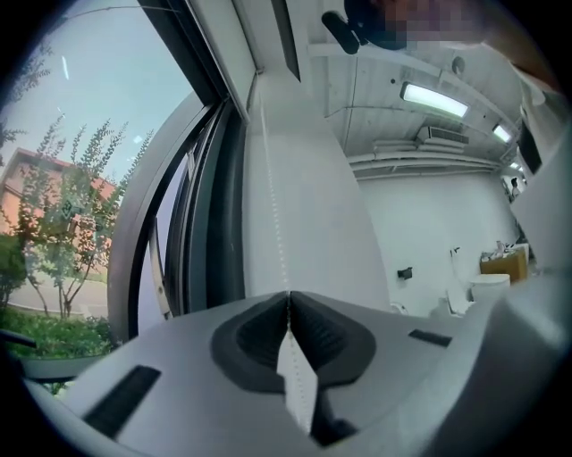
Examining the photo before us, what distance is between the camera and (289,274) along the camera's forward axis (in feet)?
0.670

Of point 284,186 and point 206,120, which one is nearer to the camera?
point 284,186

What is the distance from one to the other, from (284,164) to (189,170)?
20.7 centimetres

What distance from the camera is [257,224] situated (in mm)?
242

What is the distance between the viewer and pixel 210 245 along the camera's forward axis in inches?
7.88

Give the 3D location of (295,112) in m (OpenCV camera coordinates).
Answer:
(0.026, -0.344, 0.334)

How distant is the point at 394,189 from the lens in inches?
70.80

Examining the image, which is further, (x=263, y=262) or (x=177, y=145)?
(x=177, y=145)

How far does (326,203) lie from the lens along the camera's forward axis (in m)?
0.228

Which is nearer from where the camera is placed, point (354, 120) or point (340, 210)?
point (340, 210)

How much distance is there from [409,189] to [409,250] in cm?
103.7

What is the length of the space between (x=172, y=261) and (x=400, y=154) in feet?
8.058

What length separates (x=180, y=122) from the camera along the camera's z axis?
10.49 inches

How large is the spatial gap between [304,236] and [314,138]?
236mm

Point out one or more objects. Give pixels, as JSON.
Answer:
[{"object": "chain", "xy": [283, 272]}]

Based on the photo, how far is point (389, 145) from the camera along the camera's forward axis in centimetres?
152.6

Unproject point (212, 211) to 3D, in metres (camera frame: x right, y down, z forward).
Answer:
(-0.131, -0.026, 0.219)

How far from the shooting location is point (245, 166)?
11.58 inches
